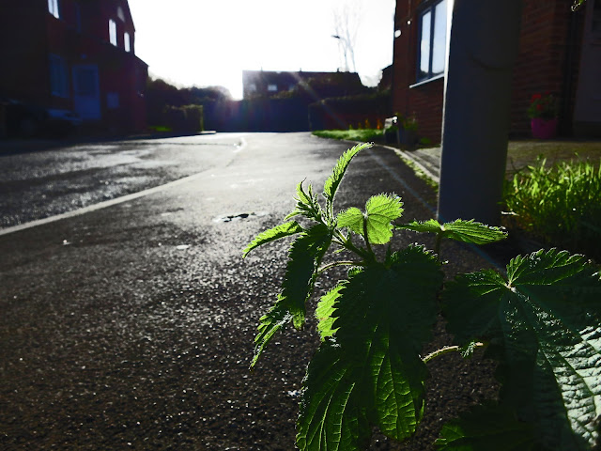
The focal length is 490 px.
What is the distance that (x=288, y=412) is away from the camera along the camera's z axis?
1.46 meters

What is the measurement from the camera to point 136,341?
6.59 ft

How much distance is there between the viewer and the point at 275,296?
2.41 m

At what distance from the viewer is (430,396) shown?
148cm

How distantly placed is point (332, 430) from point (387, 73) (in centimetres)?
3186

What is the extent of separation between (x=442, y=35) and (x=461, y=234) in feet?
36.8

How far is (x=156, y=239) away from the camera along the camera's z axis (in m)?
3.72

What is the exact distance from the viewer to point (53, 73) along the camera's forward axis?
916 inches

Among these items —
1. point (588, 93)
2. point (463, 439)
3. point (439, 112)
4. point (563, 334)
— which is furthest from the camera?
point (439, 112)

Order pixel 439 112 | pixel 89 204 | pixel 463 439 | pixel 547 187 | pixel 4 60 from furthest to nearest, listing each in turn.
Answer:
1. pixel 4 60
2. pixel 439 112
3. pixel 89 204
4. pixel 547 187
5. pixel 463 439

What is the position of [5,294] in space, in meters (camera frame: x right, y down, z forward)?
(-1.58, 0.37, 2.64)

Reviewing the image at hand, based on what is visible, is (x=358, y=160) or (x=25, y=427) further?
(x=358, y=160)

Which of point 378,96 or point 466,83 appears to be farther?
point 378,96

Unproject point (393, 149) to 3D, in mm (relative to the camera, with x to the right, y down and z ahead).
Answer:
(1949, -1577, 10273)

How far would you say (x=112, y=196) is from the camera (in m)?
5.92

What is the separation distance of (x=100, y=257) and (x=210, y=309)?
133 centimetres

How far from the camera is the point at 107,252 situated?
340 centimetres

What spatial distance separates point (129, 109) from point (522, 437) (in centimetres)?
3093

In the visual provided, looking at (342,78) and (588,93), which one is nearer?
(588,93)

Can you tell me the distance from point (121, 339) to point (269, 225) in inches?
81.5

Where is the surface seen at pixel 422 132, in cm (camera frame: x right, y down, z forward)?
(291, -221, 1177)

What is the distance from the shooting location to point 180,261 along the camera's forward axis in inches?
122

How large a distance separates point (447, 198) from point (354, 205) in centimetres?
145
